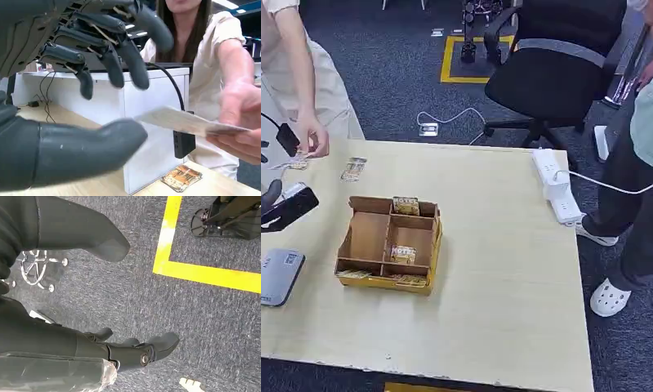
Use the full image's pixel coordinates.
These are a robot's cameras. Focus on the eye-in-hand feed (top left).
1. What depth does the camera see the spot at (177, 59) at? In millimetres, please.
Its depth is about 618 mm.
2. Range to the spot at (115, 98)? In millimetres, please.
Roughly 691 mm from the viewpoint.
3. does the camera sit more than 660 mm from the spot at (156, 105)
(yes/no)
no
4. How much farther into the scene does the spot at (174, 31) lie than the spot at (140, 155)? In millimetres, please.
by 242 mm
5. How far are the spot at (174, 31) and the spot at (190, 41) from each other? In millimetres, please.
About 64 mm.
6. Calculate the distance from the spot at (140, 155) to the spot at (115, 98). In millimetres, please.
358 mm or so.
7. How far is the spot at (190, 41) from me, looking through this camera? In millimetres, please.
Estimated at 591 mm.
